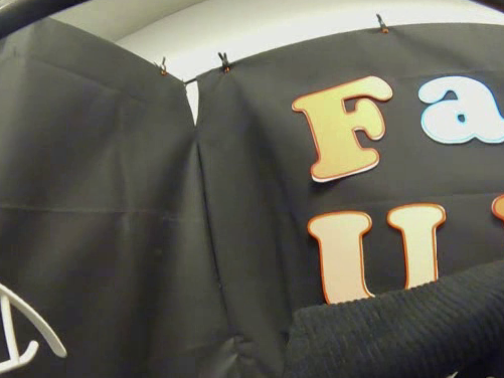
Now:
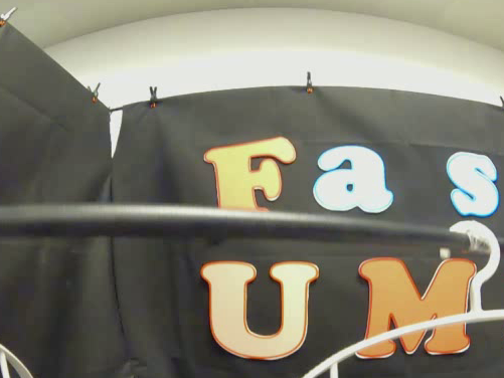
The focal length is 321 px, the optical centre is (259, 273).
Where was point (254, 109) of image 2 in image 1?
[333, 58]
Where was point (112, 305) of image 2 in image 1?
[210, 271]
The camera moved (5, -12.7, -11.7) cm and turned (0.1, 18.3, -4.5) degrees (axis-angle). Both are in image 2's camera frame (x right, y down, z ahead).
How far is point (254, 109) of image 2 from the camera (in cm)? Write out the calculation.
Match in image 1: (333, 58)
Lens distortion: too large to triangulate
Depth by eye ≈ 90.9 cm
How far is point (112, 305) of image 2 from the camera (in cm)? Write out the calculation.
Match in image 1: (210, 271)
Lens distortion: too large to triangulate
Depth by eye ≈ 84.8 cm
